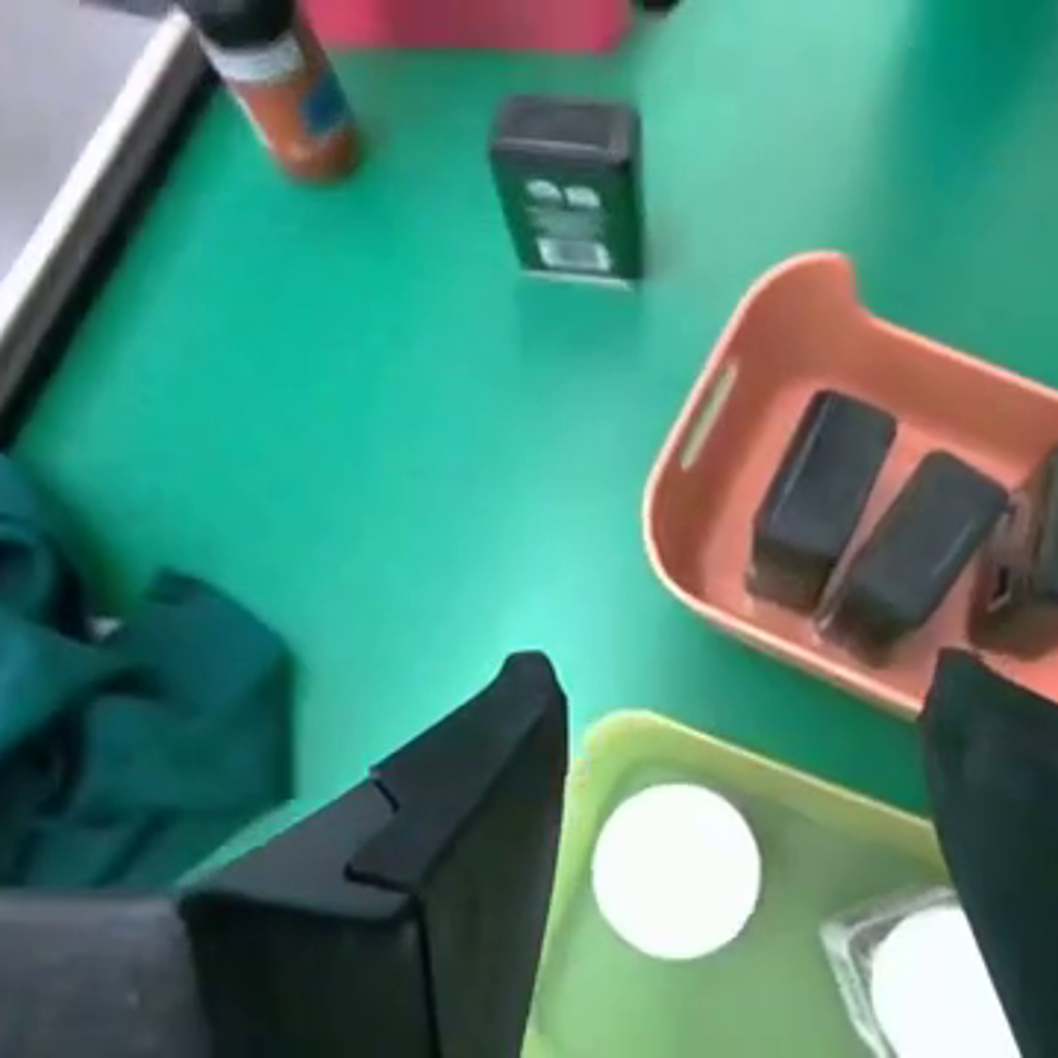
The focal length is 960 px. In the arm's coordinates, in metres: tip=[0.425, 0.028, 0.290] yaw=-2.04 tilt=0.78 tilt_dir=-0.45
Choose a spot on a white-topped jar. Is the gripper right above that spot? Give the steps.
White-topped jar: at (680, 871)
Where the gripper would land: (701, 863)
Error right in the picture ≈ -0.006 m
Error up in the picture ≈ -0.002 m
Picture right, in the arm's axes = (cos(yaw), sin(yaw)) = (cos(-2.04), sin(-2.04)) = (-0.452, -0.892)
Picture up, in the arm's axes = (-sin(yaw), cos(yaw)) = (0.892, -0.452)
Move = error right * picture right + error up * picture up = -0.006 * (-0.452, -0.892) + (-0.002) * (0.892, -0.452) = (0.001, 0.006) m
Target = tip + move = (0.425, 0.028) + (0.001, 0.006) = (0.426, 0.034) m
Distance to move = sqrt(0.001^2 + 0.006^2) = 0.006 m
Lined up (within 0.02 m)? 0.006 < 0.02, so yes
